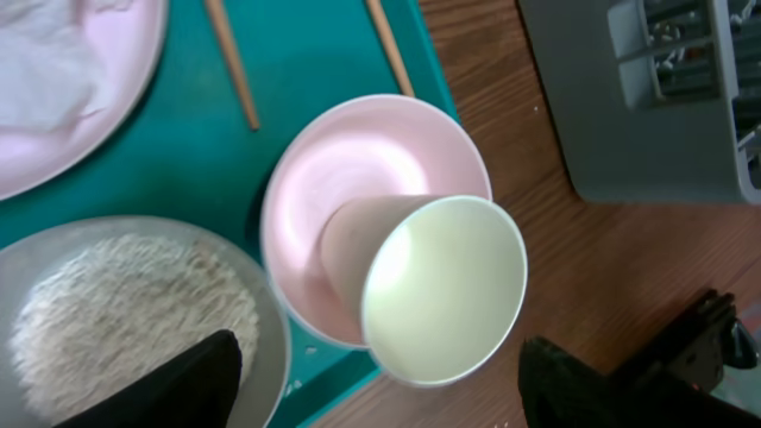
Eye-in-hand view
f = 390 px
### How big is the sideways gap from the hand to the teal tray at x=183, y=164, and which way?
[A] left: 95 mm [B] right: 95 mm
A

### What's the range from the camera to the teal tray at x=183, y=164?
[A] 104 mm [B] 186 mm
B

### State the up/down offset of the teal tray at x=183, y=164 from the gripper's pointing line in the gripper's own frame.
up: 12 mm

